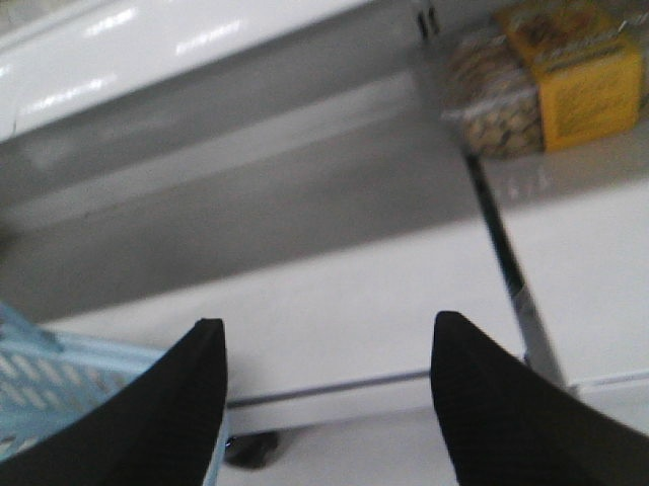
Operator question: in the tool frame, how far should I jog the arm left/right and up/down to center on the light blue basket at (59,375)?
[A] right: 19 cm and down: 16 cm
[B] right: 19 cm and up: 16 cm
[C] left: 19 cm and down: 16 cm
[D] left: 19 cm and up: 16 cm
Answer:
[C] left: 19 cm and down: 16 cm
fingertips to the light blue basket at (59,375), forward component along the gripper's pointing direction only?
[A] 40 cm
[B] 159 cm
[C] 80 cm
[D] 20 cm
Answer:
[D] 20 cm
